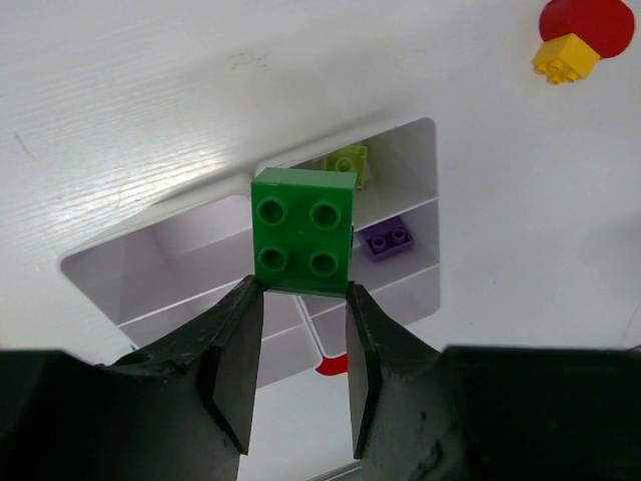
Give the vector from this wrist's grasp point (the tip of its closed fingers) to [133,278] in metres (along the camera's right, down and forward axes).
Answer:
(-0.112, 0.005, 0.097)

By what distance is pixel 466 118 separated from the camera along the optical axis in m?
0.33

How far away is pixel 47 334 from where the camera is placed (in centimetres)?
31.7

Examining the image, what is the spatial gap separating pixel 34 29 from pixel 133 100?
7.3 centimetres

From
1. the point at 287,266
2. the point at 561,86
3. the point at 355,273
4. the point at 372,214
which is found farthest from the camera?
the point at 561,86

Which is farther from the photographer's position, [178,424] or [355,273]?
[355,273]

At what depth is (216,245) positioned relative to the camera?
31.4cm

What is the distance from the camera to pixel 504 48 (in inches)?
12.57

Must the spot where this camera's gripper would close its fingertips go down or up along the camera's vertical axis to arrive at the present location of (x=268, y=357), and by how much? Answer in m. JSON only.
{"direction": "down", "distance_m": 0.072}

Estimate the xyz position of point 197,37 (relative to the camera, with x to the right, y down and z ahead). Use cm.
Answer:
(-8.8, -14.8, 28.0)

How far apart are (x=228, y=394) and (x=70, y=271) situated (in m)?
0.14

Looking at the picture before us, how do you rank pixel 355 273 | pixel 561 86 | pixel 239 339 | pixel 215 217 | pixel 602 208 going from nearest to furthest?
pixel 239 339 < pixel 355 273 < pixel 215 217 < pixel 561 86 < pixel 602 208

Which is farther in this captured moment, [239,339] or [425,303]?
[425,303]

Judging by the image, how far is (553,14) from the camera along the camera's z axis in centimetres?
30.5

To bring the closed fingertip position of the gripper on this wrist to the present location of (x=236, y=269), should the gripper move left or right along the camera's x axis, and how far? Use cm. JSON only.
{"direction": "left", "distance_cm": 4.3}

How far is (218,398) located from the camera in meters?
0.08

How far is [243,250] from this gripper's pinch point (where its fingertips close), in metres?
0.13

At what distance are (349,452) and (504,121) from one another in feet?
1.14

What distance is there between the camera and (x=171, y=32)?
27.7 cm

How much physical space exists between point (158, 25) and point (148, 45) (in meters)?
0.01

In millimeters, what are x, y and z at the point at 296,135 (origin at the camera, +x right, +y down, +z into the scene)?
(-19, -85, 310)

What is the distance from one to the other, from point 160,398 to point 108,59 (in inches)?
11.71

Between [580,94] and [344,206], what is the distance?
1.097 feet

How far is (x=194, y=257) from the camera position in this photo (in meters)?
0.30

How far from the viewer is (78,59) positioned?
27.2 centimetres

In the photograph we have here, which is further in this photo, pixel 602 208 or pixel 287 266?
pixel 602 208

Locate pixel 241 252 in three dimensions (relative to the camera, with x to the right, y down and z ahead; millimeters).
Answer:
(-54, 5, 271)
